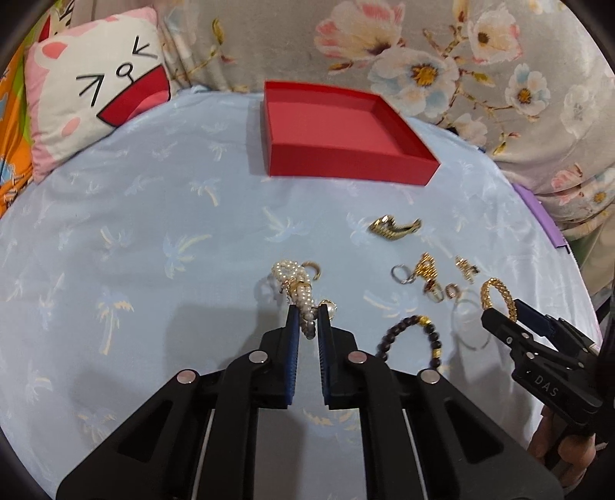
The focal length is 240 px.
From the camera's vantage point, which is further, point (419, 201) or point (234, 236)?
point (419, 201)

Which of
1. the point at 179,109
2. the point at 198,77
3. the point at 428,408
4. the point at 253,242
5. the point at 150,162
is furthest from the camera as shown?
the point at 198,77

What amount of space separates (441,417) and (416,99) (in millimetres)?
635

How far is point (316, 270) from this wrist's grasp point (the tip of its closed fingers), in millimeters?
69

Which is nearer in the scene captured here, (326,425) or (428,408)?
(428,408)

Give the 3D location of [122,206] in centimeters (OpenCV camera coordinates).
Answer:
(-20.3, -4.8, 19.9)

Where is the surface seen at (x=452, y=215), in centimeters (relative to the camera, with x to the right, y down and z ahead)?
(21.3, -5.0, 29.9)

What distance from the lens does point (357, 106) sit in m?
0.427

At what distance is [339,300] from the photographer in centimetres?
18.2

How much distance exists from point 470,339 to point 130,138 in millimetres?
557

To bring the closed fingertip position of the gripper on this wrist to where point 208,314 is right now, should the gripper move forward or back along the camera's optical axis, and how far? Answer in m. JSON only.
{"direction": "forward", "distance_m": 0.024}

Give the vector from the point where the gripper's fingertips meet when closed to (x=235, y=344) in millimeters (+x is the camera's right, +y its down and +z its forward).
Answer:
(-49, 29, 15)

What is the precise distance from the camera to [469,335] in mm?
178

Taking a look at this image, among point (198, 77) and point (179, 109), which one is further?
point (198, 77)

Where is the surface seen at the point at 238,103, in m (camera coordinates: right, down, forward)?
(-0.137, -0.291, 0.391)

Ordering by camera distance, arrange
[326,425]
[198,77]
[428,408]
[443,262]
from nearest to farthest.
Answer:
[428,408]
[326,425]
[443,262]
[198,77]

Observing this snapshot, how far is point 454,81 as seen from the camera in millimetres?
379

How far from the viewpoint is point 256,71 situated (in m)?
0.428

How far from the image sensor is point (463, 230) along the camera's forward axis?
283 millimetres

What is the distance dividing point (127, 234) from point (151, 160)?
14.3cm

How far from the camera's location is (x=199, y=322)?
149 millimetres

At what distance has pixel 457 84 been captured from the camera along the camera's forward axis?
38.1cm

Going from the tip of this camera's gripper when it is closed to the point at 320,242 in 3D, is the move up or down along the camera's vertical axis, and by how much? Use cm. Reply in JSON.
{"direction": "up", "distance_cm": 4.1}

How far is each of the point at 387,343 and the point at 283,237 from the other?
126mm

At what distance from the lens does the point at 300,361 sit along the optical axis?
147 mm

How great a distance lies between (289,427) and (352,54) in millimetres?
612

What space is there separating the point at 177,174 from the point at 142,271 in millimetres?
141
